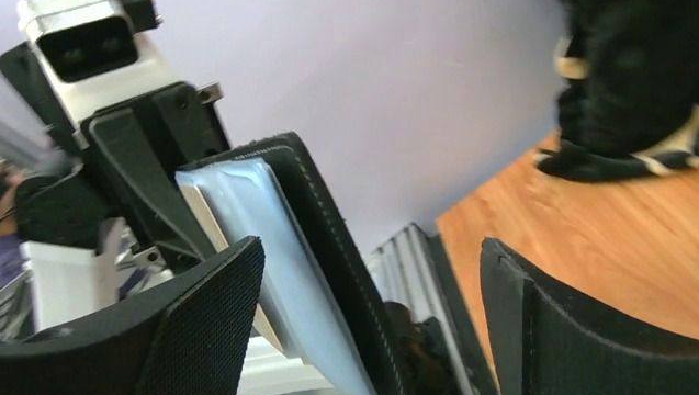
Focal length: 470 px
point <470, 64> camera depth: 26 in.
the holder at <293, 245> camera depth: 6 in.
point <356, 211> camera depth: 32 in.
